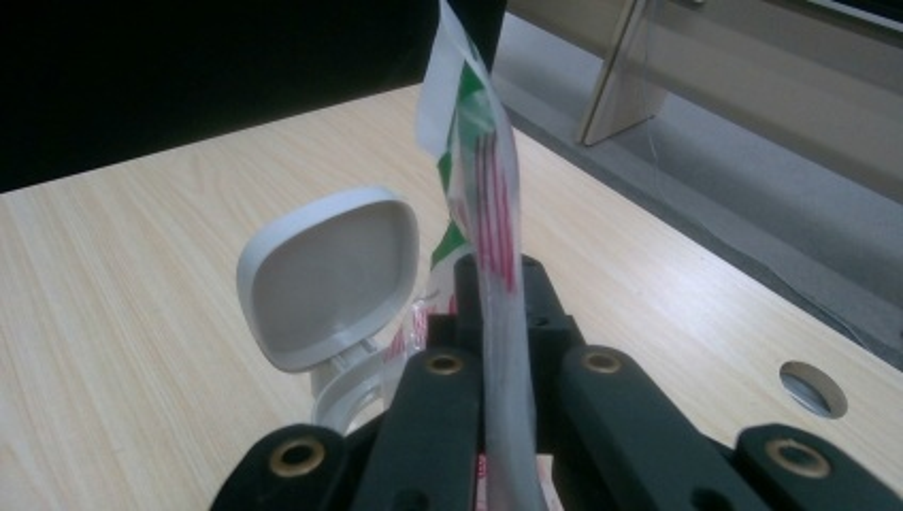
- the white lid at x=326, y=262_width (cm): 7.5
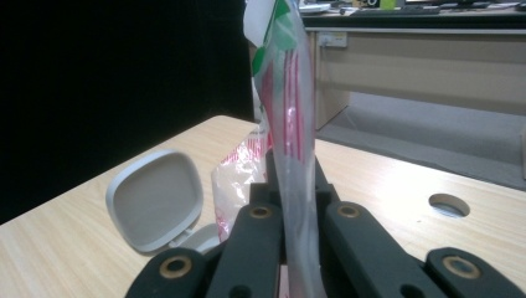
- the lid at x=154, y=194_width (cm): 7.4
